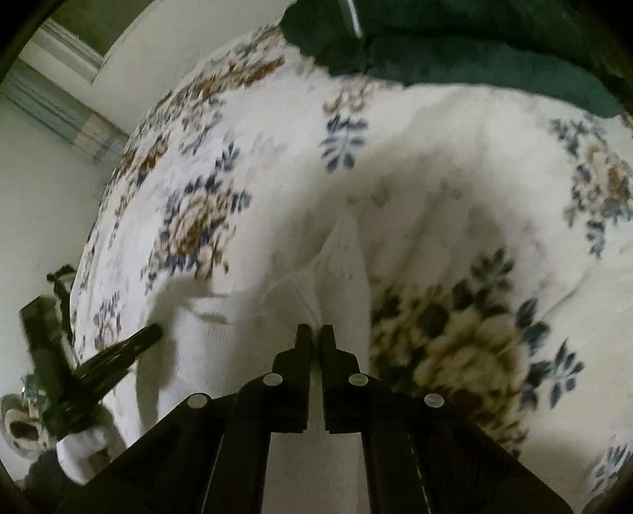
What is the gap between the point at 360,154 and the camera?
0.386 ft

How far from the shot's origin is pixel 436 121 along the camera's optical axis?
10.5cm

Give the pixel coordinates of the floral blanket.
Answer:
(454, 189)

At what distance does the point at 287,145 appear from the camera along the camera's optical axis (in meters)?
0.14

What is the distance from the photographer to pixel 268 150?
14.6 centimetres

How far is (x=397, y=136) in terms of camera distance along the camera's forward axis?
0.371 ft

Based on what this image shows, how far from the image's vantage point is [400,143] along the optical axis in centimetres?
11.1

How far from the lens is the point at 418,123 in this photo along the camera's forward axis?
11.0cm

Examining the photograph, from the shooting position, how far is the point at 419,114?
0.11m

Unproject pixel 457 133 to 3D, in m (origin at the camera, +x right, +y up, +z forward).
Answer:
(0.075, 0.069, 0.099)
